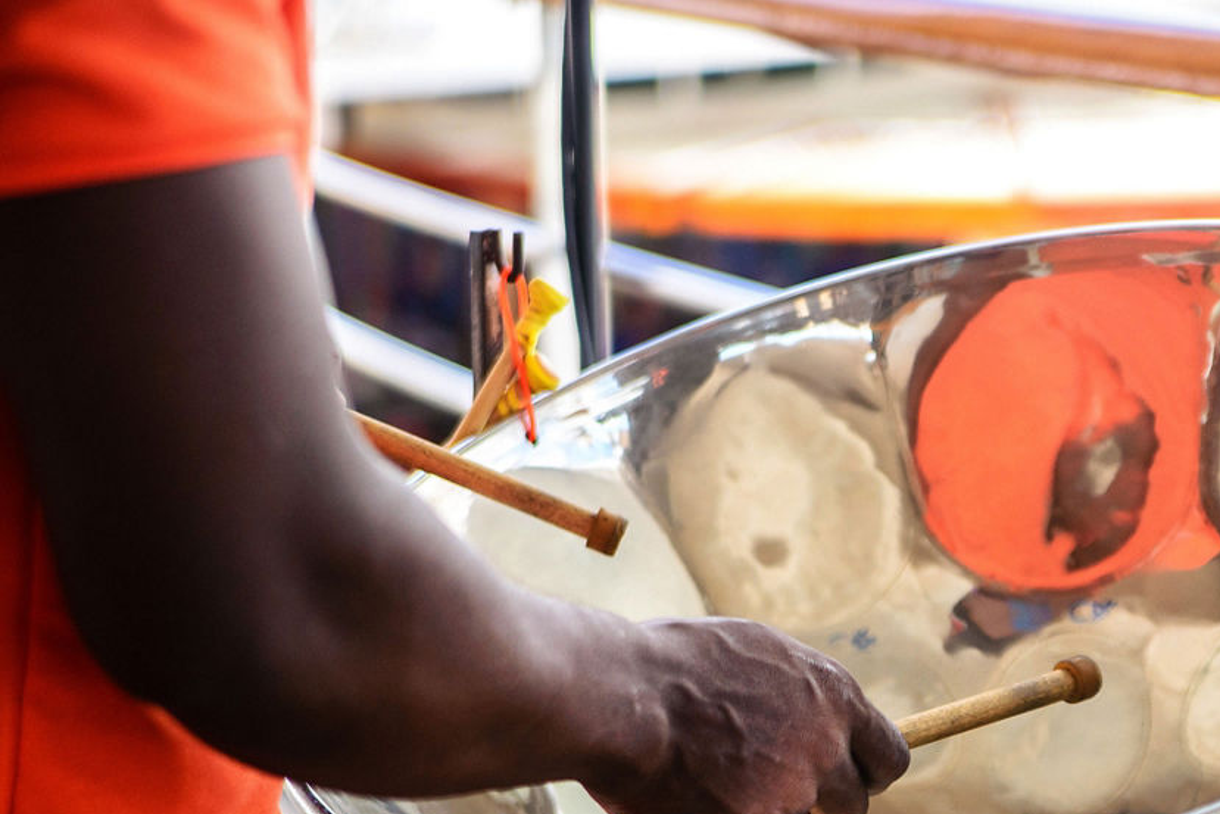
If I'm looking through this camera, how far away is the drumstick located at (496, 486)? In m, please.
Its depth is about 1.274 meters.
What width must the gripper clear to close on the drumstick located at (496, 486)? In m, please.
About 0.012 meters.
